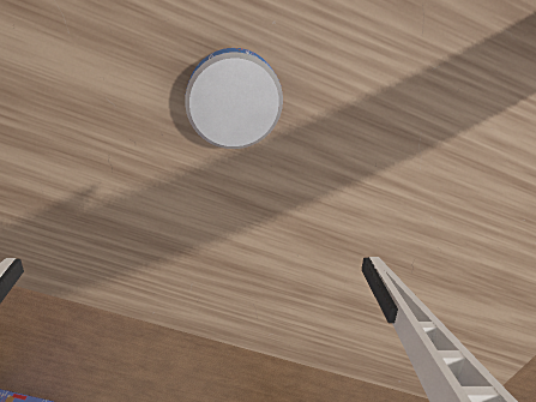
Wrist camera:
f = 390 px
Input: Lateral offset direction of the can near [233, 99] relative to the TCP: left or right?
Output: right
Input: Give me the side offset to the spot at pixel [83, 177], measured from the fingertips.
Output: left: 14 cm
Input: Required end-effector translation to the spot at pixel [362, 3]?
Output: right: 13 cm, up: 7 cm and forward: 27 cm
